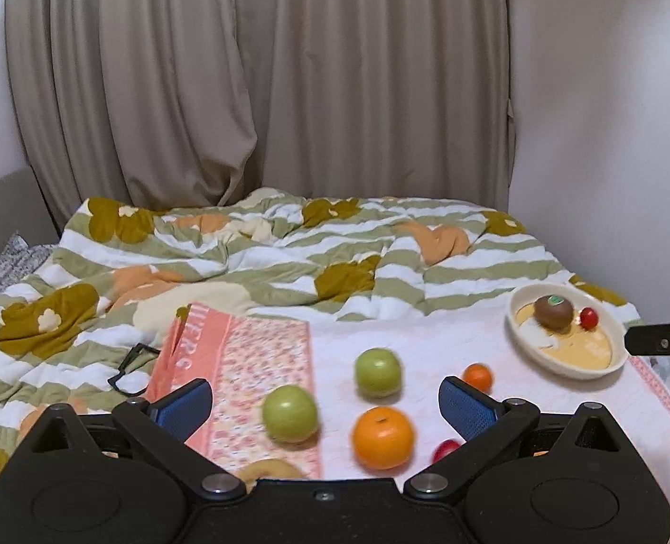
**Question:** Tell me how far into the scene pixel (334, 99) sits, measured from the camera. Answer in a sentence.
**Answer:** Pixel (334, 99) has a depth from the camera of 131.8 centimetres.

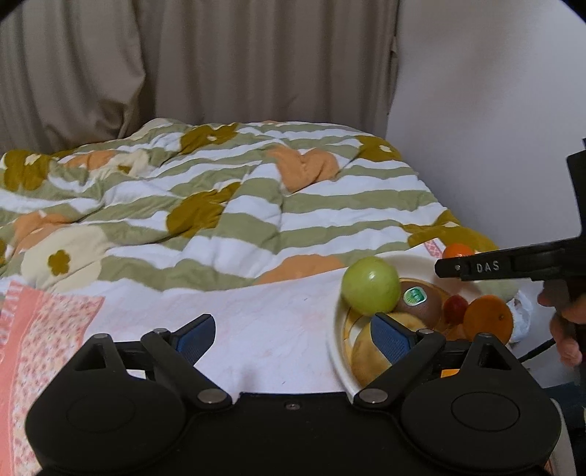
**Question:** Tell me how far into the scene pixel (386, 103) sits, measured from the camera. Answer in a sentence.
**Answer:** Pixel (386, 103) has a depth from the camera of 109.2 centimetres.

